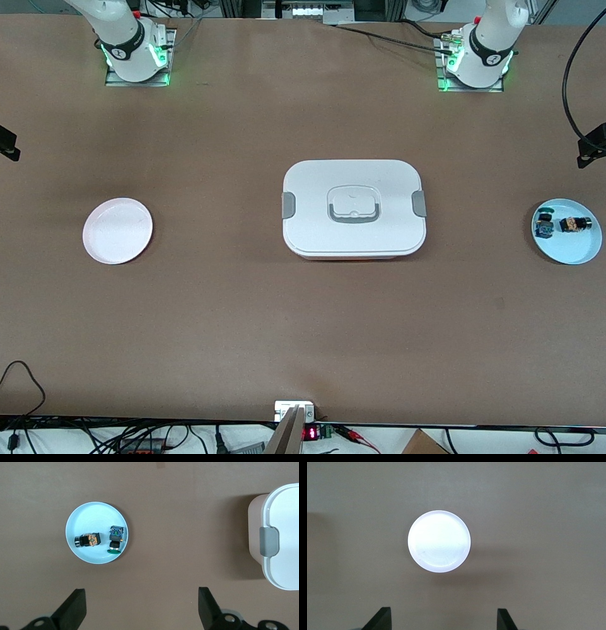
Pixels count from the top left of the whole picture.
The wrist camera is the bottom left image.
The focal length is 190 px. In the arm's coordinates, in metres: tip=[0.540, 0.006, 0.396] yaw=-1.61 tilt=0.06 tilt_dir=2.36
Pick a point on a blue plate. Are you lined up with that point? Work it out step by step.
Blue plate: at (94, 514)
Going straight down, the gripper lands at: (157, 522)
Error right in the image ~ -0.184 m
Error up in the image ~ 0.026 m
Image right, in the arm's axes = (cos(yaw), sin(yaw)) = (cos(-1.61), sin(-1.61)) = (-0.039, -0.999)
Image up, in the arm's axes = (-sin(yaw), cos(yaw)) = (0.999, -0.039)
Move = error right * image right + error up * image up = -0.184 * (-0.039, -0.999) + 0.026 * (0.999, -0.039) = (0.033, 0.183) m
Target = tip + move = (0.540, 0.006) + (0.033, 0.183) = (0.573, 0.189) m
Distance to move = sqrt(0.033**2 + 0.183**2) = 0.186 m
Lined up (within 0.02 m)? 0.186 >= 0.02, so no
